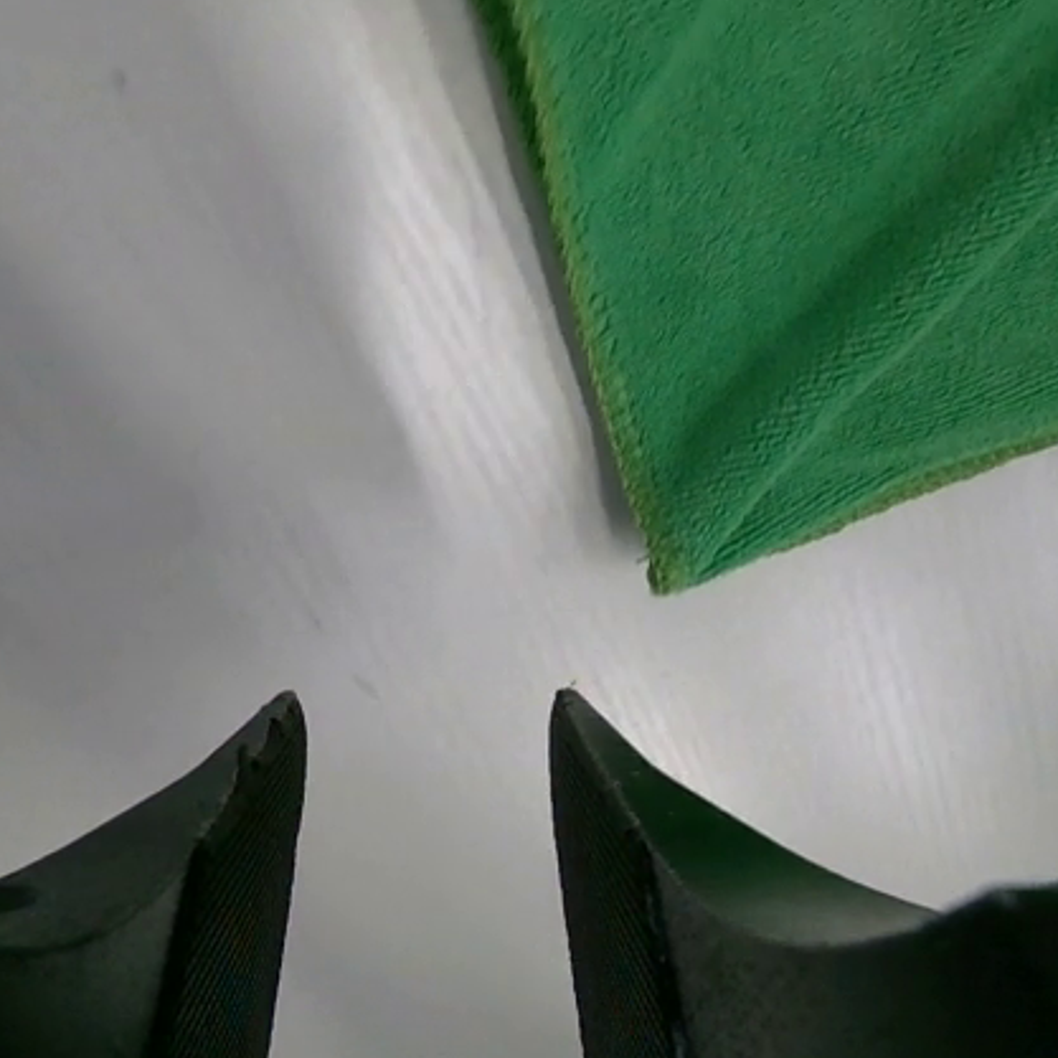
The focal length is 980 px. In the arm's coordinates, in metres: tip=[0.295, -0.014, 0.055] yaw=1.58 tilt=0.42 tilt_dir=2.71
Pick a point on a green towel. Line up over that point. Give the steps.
Green towel: at (891, 232)
Going straight down, the gripper lands at: (378, 572)
Error right in the image ~ 0.088 m
Error up in the image ~ 0.060 m
Image right, in the arm's axes = (cos(yaw), sin(yaw)) = (cos(1.58), sin(1.58)) = (-0.009, 1.000)
Image up, in the arm's axes = (-sin(yaw), cos(yaw)) = (-1.000, -0.009)
Move = error right * image right + error up * image up = 0.088 * (-0.009, 1.000) + 0.060 * (-1.000, -0.009) = (-0.061, 0.087) m
Target = tip + move = (0.295, -0.014) + (-0.061, 0.087) = (0.234, 0.073) m
Length of the move = sqrt((-0.061)**2 + 0.087**2) = 0.106 m
Lined up to begin with (within 0.02 m)? 0.106 >= 0.02, so no
